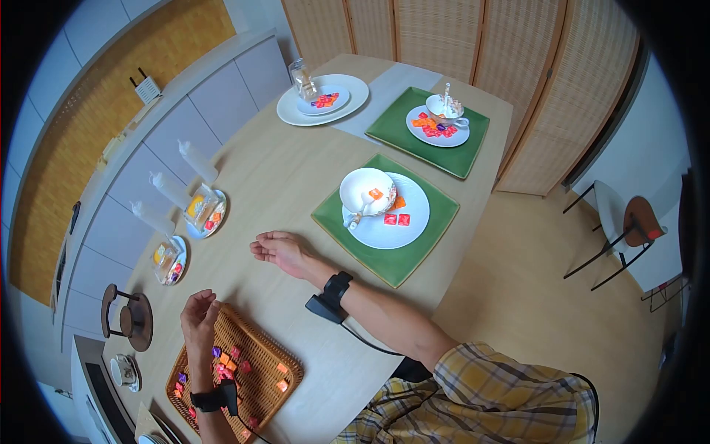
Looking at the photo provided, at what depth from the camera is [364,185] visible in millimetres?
456

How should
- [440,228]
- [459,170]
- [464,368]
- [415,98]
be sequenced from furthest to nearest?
[415,98] > [459,170] > [440,228] > [464,368]

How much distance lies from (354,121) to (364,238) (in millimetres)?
364

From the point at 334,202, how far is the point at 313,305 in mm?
214

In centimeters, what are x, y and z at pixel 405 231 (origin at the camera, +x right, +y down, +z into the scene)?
(10.6, 1.1, 43.1)

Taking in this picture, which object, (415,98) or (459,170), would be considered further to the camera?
(415,98)

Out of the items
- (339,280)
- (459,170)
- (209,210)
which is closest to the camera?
(339,280)

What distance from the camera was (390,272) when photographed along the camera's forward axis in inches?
16.02

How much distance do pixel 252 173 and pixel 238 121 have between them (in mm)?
1469

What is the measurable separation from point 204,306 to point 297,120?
561mm

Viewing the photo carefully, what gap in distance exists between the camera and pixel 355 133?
0.58 m

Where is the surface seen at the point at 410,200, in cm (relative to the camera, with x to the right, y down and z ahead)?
(12.5, -5.4, 45.8)

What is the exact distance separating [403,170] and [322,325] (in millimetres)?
365

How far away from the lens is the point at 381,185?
459 mm

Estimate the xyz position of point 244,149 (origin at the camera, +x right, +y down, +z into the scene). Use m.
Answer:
(-0.322, -0.234, 0.617)

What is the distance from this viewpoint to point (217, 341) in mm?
396

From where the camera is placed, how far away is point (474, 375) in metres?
0.20

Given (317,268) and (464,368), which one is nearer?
(464,368)

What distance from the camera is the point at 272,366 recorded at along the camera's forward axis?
36.8 centimetres

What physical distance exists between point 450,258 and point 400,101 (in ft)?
1.59

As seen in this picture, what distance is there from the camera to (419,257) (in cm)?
40.9

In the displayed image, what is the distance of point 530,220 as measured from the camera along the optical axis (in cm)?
109.1

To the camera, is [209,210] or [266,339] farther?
[209,210]
